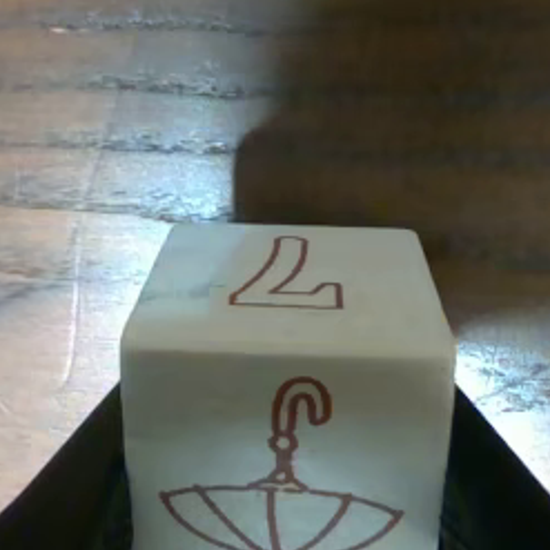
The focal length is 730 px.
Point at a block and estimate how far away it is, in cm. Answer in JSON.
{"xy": [288, 339], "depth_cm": 6.9}
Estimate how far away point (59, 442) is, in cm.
12.4
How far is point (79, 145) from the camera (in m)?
0.107
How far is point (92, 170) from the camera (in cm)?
10.7
